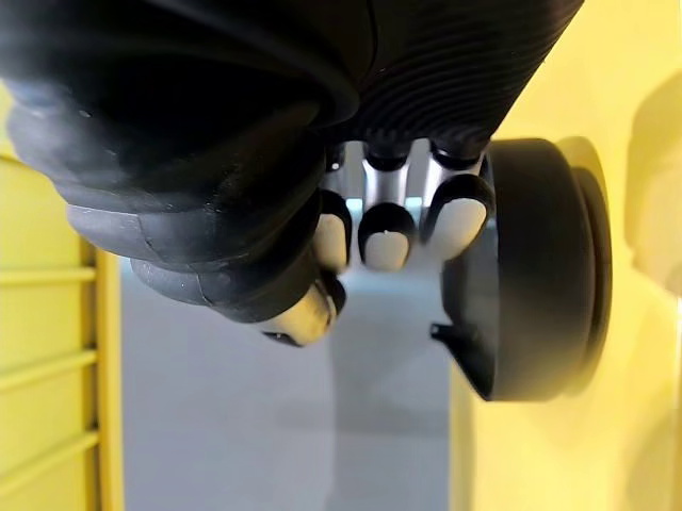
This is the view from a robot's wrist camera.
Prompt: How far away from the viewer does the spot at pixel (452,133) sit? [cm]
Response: 8.7 cm

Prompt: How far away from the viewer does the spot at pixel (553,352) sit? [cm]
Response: 20.2 cm

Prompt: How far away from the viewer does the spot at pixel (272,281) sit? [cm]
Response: 7.7 cm

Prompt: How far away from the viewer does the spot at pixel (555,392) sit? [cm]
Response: 21.6 cm

